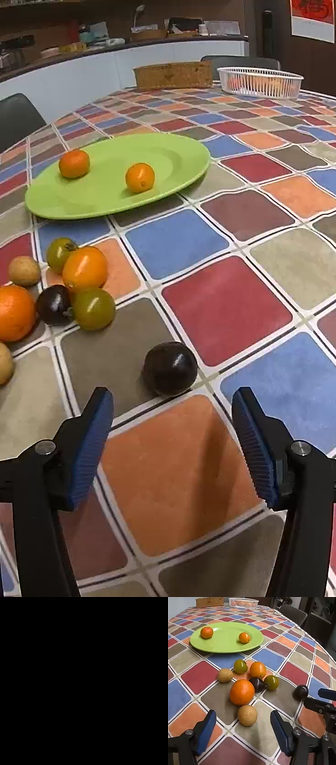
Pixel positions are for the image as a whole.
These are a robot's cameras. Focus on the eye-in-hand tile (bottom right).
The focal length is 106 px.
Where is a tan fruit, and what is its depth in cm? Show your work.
Pixel: (247, 715)
Endpoints: (237, 715), (257, 715)
Apparent size = 257 − 237 = 20 px
Real size ≈ 2.7 cm
Depth = focal length × real size ÷ apparent size = 106 × 2.7 ÷ 20 = 14.3 cm
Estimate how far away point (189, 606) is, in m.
1.33
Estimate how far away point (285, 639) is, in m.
0.35
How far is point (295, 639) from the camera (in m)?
0.37
